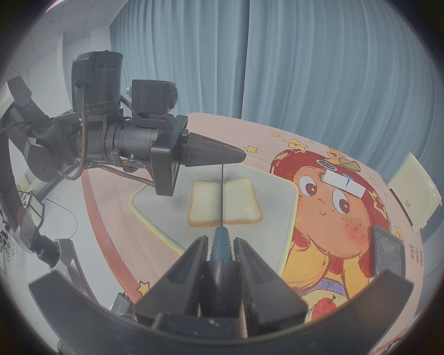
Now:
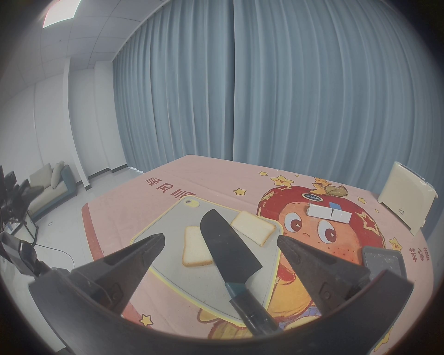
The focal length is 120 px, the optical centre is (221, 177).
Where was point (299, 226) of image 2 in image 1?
[314, 190]
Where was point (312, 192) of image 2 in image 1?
[326, 160]
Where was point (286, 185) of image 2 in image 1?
[300, 149]
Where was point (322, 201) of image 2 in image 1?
[337, 171]
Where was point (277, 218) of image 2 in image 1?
[292, 179]
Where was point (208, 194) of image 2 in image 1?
hidden
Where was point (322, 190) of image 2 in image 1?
[336, 160]
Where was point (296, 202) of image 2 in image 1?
[311, 167]
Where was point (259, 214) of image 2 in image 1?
[273, 173]
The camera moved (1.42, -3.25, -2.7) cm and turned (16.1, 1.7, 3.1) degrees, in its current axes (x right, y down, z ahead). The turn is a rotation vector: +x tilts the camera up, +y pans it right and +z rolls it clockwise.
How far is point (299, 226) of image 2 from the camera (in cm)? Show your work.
In image 1: (314, 190)
Lens distortion: too large to triangulate
Depth by eye ≈ 22.1 cm
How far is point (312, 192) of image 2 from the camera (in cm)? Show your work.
In image 1: (326, 160)
Lens distortion: too large to triangulate
Depth by eye ≈ 32.8 cm
